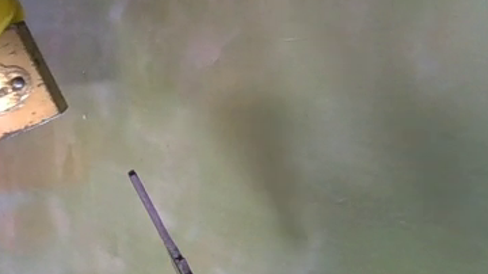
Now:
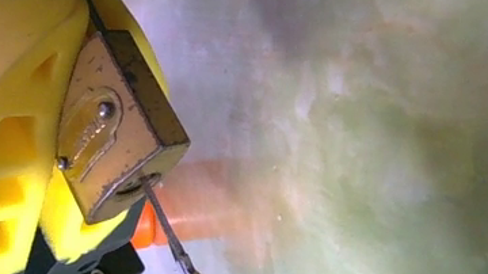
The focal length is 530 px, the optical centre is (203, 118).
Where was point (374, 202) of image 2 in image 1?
[175, 77]
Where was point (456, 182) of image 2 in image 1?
[239, 42]
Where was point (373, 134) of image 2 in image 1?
[179, 21]
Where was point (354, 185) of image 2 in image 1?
[159, 67]
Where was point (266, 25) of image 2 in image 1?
out of view
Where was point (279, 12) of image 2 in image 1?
out of view
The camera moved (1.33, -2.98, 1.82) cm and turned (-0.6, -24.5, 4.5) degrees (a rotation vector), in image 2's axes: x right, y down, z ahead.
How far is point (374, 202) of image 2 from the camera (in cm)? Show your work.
In image 1: (175, 77)
Lens distortion: small
Corrected for the turn = (175, 77) rotated by (0.6, 24.5, -4.5) degrees = (408, 61)
Disparity in y = 61 − 202 = -141 px
Pixels from centre = 61 − 118 = -57 px
Depth = (focal length × move down − pixels from centre × move ahead) ÷ disparity = (530 × (-2.98) − (-57) × 1.82) ÷ (-141) = (-1579.4 − (-103.74)) ÷ (-141) = -1475.66 ÷ (-141) = 10.5 cm
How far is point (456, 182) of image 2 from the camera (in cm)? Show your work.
In image 1: (239, 42)
Lens distortion: small
Corrected for the turn = (239, 42) rotated by (0.6, 24.5, -4.5) degrees = (482, 13)
Disparity in y = 13 − 182 = -169 px
Pixels from centre = 13 − 118 = -105 px
Depth = (focal length × move down − pixels from centre × move ahead) ÷ disparity = (530 × (-2.98) − (-105) × 1.82) ÷ (-169) = (-1579.4 − (-191.1)) ÷ (-169) = -1388.3 ÷ (-169) = 8.2 cm
